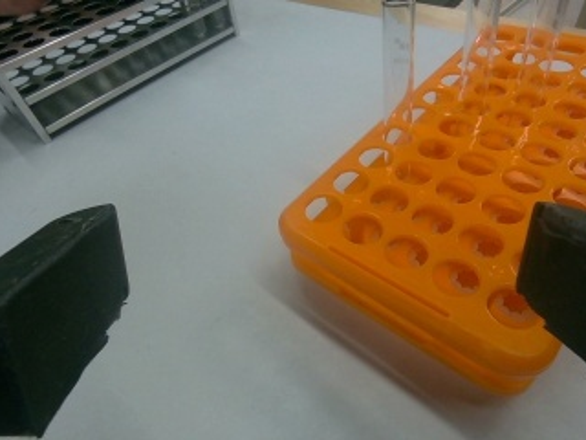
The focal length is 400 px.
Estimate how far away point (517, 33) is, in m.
0.28
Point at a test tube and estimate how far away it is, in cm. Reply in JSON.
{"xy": [396, 43], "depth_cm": 18.9}
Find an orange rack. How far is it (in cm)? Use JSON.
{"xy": [405, 226], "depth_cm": 17.7}
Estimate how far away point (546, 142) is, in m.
0.20
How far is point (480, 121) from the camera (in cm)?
22.0
